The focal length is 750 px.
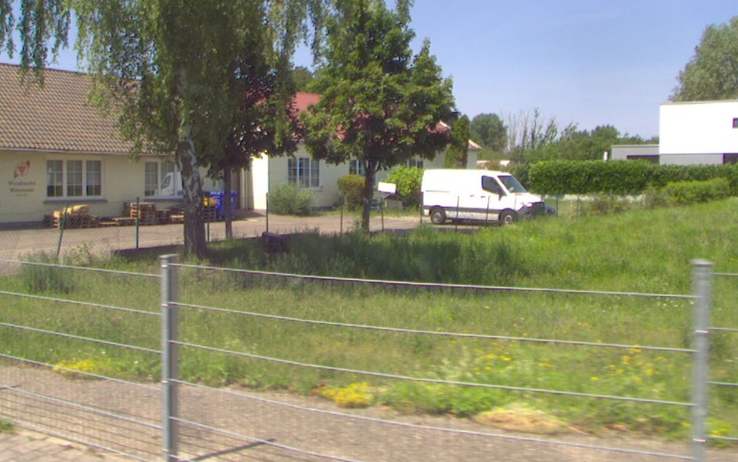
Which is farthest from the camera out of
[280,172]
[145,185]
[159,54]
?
[280,172]

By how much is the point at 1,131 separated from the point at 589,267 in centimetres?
2085

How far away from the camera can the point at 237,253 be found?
16.1 m

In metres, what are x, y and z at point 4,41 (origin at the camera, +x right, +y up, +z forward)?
(-6.71, 3.36, 13.00)

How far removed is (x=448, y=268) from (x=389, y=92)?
1024 centimetres

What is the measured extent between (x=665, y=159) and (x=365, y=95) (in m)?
42.8

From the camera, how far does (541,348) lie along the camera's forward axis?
8.67 metres

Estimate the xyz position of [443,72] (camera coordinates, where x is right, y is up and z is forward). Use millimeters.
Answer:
(2543, 5420, 27000)

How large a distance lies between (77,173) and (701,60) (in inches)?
2682

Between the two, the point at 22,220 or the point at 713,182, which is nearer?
the point at 22,220

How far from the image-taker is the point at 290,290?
12749mm

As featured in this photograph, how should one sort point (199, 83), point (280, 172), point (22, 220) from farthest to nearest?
point (280, 172) → point (22, 220) → point (199, 83)

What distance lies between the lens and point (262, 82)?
67.8ft

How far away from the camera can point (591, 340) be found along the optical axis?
9.05m

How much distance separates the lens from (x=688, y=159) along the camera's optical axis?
2351 inches

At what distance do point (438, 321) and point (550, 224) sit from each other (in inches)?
758

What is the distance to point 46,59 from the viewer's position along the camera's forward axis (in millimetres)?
13262

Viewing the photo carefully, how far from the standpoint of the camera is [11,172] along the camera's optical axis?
26.3m

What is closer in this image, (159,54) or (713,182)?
(159,54)

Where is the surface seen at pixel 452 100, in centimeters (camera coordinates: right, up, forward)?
(262, 408, 2485)

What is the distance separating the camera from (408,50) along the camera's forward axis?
80.8ft

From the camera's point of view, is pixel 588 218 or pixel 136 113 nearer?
pixel 136 113

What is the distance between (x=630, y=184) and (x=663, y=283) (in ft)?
141
